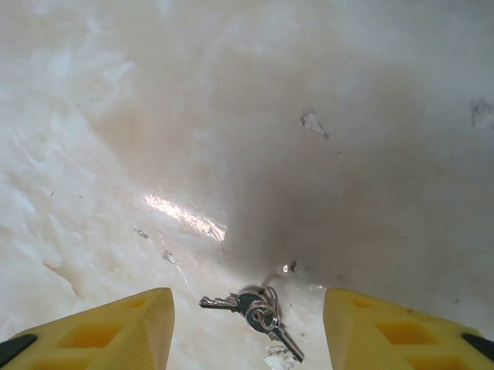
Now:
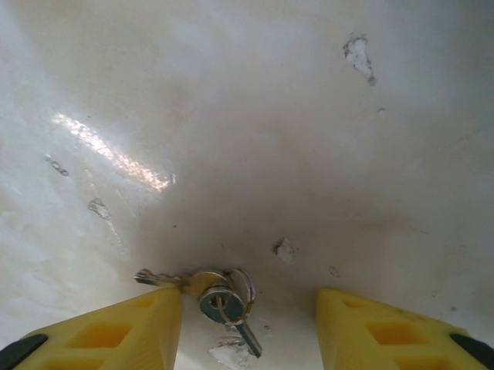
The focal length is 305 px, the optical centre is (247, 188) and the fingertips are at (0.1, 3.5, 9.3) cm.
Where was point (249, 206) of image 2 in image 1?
[265, 239]
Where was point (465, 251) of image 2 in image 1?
[446, 248]
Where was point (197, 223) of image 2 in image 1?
[234, 257]
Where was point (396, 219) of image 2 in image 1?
[377, 230]
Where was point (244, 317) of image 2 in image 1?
[275, 323]
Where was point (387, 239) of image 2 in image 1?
[376, 247]
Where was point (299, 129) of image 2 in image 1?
[286, 178]
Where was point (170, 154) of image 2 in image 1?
[207, 212]
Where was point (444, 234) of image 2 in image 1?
[422, 236]
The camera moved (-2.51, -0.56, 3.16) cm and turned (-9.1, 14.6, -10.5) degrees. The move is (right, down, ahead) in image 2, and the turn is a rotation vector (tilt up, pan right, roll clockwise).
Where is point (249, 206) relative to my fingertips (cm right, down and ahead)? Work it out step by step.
Match in image 1: (265, 239)
Lens distortion: small
Corrected for the turn = (265, 239) rotated by (9.1, -14.6, 10.5) degrees = (182, 186)
Shift in x = 182 - 249 = -67 px
Pixels from centre = 182 - 247 = -65 px
Depth = (focal length * move right - pixels from centre * move ahead) / shift = (305 * (-2.51) - (-65) * 3.16) / (-67) = (-765.55 - (-205.4)) / (-67) = -560.15 / (-67) = 8.4 cm
Right of the camera = (x - centre x) * depth / focal length = (249 - 247) * 8.4 / 305 = 0.1 cm
Down from the camera = (y - centre y) * depth / focal length = (206 - 188) * 8.4 / 305 = 0.5 cm
From the fingertips = (right, down, depth) - fingertips = (0.1, 0.5, 8.4) - (0.1, 3.5, 9.3) = (0.0, -3.0, -0.9) cm
Between the fingers? no
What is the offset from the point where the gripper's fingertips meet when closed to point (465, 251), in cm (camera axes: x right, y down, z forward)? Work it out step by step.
Match in image 1: (446, 248)
Lens distortion: small
Corrected for the turn = (446, 248) rotated by (9.1, -14.6, 10.5) degrees = (339, 219)
Shift in x = 339 - 465 = -126 px
Pixels from centre = 339 - 247 = 92 px
Depth = (focal length * move right - pixels from centre * move ahead) / shift = (305 * (-2.51) - 92 * 3.16) / (-126) = (-765.55 - 290.72) / (-126) = -1056.27 / (-126) = 8.4 cm
Right of the camera = (x - centre x) * depth / focal length = (465 - 247) * 8.4 / 305 = 6.0 cm
Down from the camera = (y - centre y) * depth / focal length = (251 - 188) * 8.4 / 305 = 1.7 cm
From the fingertips = (right, down, depth) - fingertips = (6.0, 1.7, 8.4) - (0.1, 3.5, 9.3) = (5.9, -1.8, -0.9) cm
Between the fingers? no
